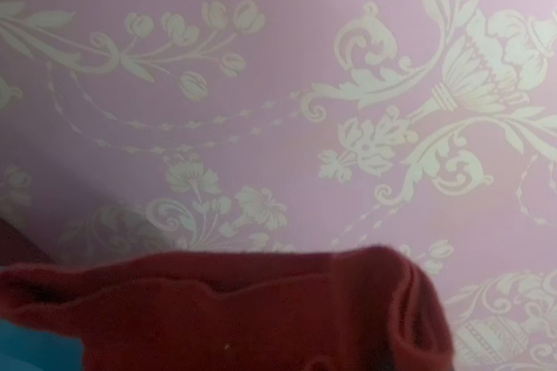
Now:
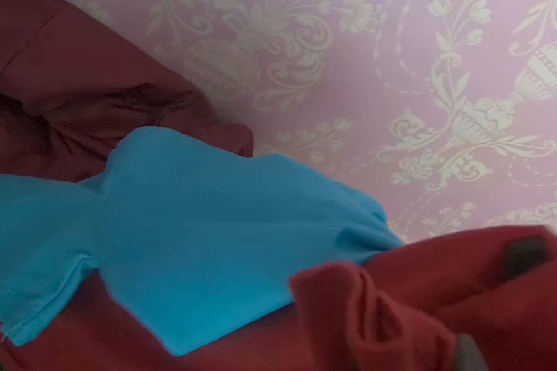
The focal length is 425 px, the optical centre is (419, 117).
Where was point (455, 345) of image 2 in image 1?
on the gripper
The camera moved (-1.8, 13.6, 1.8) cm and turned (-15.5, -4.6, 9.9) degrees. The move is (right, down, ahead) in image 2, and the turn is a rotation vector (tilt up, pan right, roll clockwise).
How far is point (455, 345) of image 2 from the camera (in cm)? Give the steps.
In image 1: it moves with the camera, so can't triangulate
Depth by eye: about 8.7 cm
